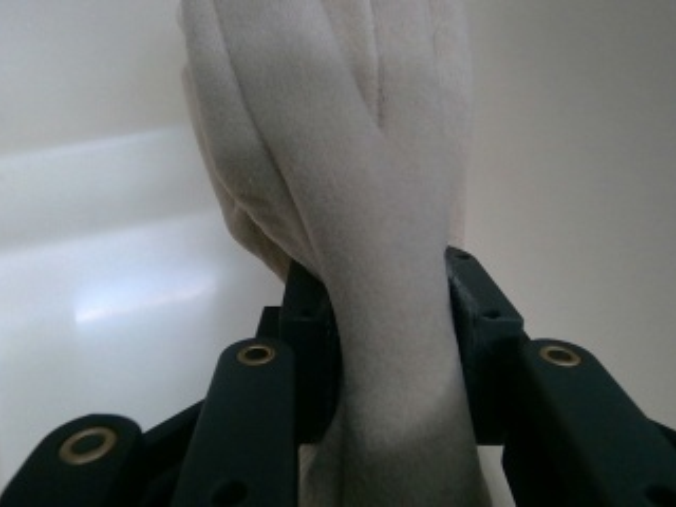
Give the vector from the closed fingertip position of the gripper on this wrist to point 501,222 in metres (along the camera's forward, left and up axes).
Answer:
(0.134, -0.078, 0.024)

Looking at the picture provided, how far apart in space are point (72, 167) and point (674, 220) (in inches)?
13.04

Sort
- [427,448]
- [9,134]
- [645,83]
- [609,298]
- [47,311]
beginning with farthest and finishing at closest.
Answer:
[645,83] → [609,298] → [9,134] → [47,311] → [427,448]

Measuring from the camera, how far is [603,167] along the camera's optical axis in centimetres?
27.6

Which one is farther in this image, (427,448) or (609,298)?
(609,298)

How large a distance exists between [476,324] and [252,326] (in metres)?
0.140

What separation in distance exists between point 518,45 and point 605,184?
0.360 feet

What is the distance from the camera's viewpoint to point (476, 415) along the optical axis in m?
0.080

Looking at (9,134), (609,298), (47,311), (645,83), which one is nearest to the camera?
(47,311)

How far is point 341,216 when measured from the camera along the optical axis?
85mm

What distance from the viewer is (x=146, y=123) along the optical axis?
0.230 m

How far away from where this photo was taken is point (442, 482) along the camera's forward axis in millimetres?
72

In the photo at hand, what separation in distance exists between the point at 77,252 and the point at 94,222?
0.051ft

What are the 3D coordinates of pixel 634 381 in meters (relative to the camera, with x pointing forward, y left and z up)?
(0.227, -0.148, -0.064)

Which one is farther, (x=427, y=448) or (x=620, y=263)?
(x=620, y=263)

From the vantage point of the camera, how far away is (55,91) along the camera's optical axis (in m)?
0.219

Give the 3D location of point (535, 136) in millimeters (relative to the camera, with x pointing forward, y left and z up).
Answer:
(275, -119, 71)

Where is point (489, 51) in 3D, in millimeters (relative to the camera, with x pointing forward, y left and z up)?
(295, -98, 131)

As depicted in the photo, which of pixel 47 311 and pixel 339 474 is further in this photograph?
pixel 47 311

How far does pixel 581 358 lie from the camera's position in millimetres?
71

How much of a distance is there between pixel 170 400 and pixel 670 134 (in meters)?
0.338

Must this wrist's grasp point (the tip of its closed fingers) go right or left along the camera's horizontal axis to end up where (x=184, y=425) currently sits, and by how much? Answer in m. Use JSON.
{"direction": "left", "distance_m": 0.033}

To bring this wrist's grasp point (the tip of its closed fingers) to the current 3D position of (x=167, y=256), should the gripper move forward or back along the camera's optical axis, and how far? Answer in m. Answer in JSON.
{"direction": "forward", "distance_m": 0.094}

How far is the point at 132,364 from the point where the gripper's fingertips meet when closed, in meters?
0.126

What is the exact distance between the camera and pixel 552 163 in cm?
27.0

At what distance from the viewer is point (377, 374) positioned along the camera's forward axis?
0.077m

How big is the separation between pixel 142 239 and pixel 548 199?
21.6 centimetres
